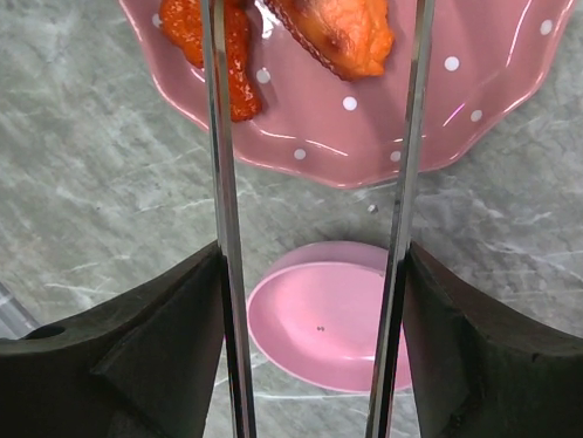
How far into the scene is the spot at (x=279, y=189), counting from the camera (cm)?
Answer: 25.7 centimeters.
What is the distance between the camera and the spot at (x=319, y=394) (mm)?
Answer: 324 millimeters.
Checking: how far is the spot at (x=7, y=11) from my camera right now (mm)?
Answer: 243 millimeters.
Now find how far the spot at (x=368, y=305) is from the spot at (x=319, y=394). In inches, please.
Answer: 3.6 inches.
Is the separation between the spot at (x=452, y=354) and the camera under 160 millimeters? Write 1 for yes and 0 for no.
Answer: 1
